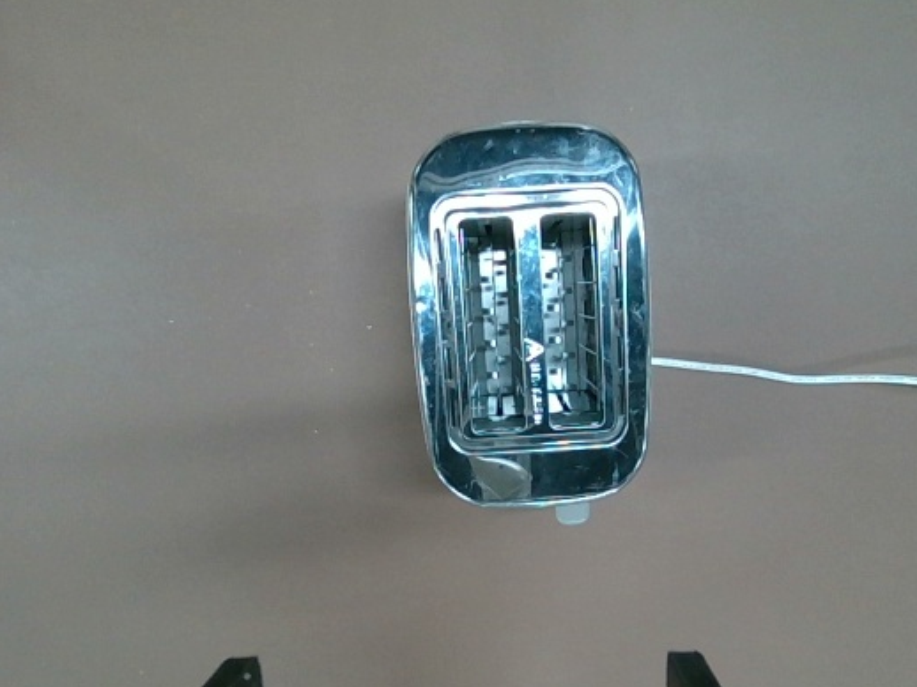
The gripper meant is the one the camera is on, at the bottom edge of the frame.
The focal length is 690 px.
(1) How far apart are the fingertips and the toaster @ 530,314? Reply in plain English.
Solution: Approximately 310 mm.
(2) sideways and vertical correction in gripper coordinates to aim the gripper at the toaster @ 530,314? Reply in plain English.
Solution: Move 26 mm right and 93 mm up.
